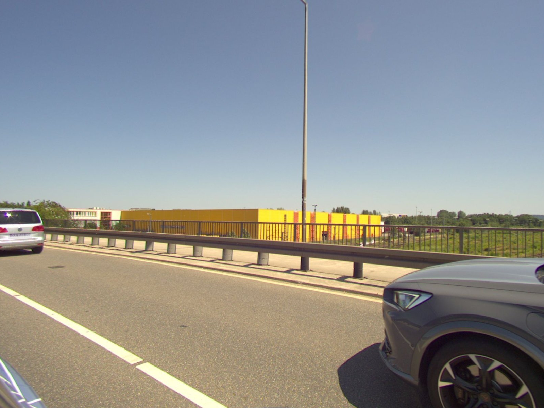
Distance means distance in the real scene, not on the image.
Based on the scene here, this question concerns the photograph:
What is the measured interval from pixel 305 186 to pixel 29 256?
9852 mm

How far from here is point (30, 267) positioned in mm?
9413

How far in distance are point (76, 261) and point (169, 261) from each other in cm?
323

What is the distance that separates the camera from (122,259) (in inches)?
433

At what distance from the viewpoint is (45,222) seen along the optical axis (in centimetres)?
1183

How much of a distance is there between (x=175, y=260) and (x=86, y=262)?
9.37ft

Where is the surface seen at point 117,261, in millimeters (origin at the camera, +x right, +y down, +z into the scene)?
(-4689, 1703, 10371)

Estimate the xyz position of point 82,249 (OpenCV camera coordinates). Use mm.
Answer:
(-7547, 1772, 13665)

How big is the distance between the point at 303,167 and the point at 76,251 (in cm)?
939

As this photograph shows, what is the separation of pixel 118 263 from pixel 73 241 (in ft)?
31.2

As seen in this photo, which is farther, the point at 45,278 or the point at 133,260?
the point at 133,260

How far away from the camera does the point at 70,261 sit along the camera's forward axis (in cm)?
1068

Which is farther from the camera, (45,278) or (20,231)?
(20,231)

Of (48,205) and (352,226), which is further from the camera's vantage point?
(48,205)

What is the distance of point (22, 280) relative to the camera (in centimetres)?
764

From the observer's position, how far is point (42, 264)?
10024mm

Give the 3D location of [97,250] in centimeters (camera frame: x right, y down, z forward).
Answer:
(-682, 176, 1341)

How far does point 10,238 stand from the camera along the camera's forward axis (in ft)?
35.8

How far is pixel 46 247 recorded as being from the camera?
1162cm

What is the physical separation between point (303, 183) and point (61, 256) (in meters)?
8.81

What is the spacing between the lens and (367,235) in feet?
31.5

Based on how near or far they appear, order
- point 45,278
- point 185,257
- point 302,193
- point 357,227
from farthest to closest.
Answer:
1. point 302,193
2. point 185,257
3. point 357,227
4. point 45,278

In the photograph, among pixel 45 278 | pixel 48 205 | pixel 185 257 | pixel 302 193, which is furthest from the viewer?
pixel 48 205
